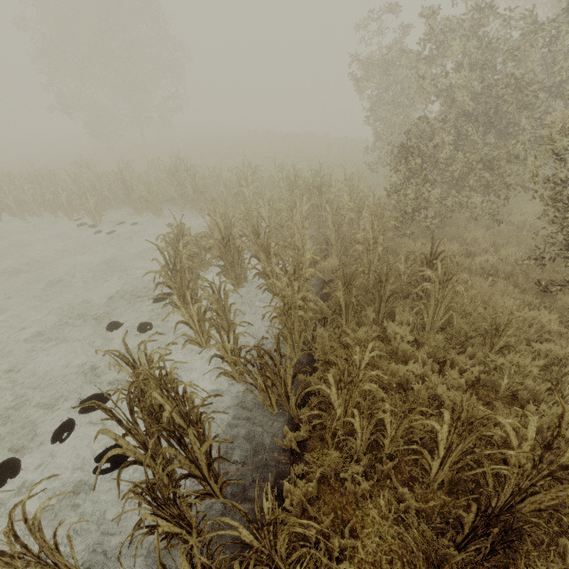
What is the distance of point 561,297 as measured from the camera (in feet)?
17.4

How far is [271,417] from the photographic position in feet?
14.6

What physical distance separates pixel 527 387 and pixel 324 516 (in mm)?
3498

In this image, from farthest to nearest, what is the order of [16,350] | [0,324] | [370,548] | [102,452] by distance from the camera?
[0,324] > [16,350] > [102,452] > [370,548]

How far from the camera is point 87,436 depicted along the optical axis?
15.4 ft

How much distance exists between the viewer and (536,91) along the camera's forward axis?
19.6 ft

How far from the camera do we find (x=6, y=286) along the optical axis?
29.0 feet

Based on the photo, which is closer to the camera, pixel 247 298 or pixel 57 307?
pixel 247 298

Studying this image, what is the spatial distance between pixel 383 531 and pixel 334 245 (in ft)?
18.4

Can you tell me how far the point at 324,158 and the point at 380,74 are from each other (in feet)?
22.4

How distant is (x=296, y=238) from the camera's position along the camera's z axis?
23.6 ft

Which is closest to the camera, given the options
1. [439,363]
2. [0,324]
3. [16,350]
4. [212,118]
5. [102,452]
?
[102,452]

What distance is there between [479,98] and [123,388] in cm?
972

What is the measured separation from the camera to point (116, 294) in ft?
26.2

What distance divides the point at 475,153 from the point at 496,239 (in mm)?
2318

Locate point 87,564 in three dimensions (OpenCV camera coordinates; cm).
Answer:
(-230, 327, 333)

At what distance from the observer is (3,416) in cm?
516

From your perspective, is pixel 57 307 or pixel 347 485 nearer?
pixel 347 485

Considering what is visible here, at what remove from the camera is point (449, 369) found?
14.7 feet

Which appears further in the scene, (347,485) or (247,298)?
(247,298)

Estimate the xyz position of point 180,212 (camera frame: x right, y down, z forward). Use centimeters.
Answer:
(-458, -320, 1258)
